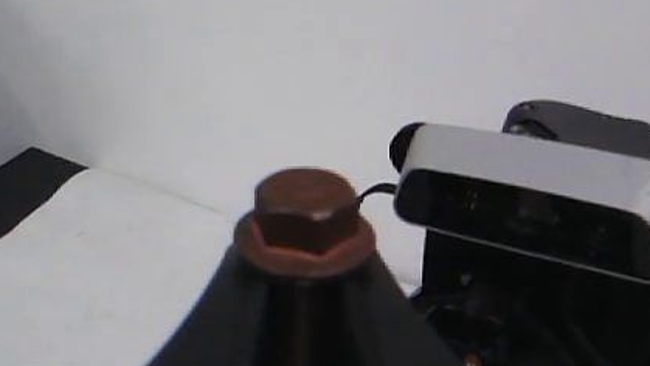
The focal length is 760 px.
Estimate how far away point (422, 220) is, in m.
0.225
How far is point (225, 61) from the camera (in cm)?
74.0
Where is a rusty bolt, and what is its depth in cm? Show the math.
Position in the image: (304, 230)
Endpoints: (304, 168), (304, 276)
Apparent size = 276 - 168 = 108 px
Real size ≈ 1.4 cm
Distance from the camera = focal length * real size / apparent size = 760 * 1.4 / 108 = 9.9 cm
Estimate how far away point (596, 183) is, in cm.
19.6
